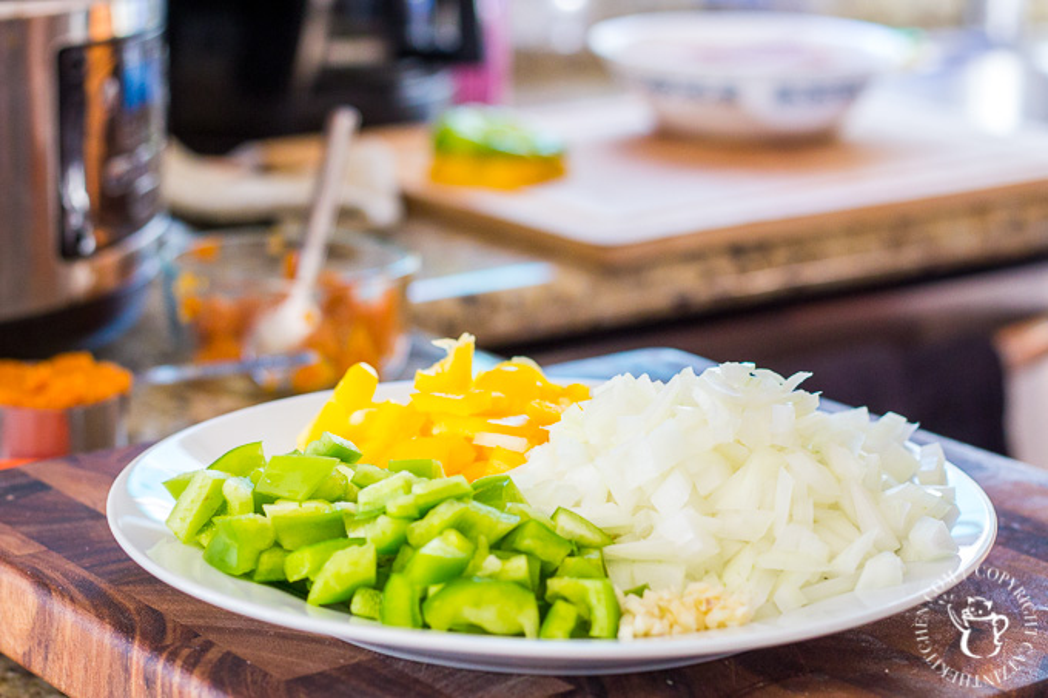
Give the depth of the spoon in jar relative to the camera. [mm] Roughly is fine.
1043
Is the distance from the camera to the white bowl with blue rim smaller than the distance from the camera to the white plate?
No.
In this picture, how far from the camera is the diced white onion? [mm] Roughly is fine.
634
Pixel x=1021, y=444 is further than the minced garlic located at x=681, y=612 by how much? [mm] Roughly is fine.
844
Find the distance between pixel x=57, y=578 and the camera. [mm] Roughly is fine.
694
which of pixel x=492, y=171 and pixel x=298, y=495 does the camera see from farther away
pixel x=492, y=171
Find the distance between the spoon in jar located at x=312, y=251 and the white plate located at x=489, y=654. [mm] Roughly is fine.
472
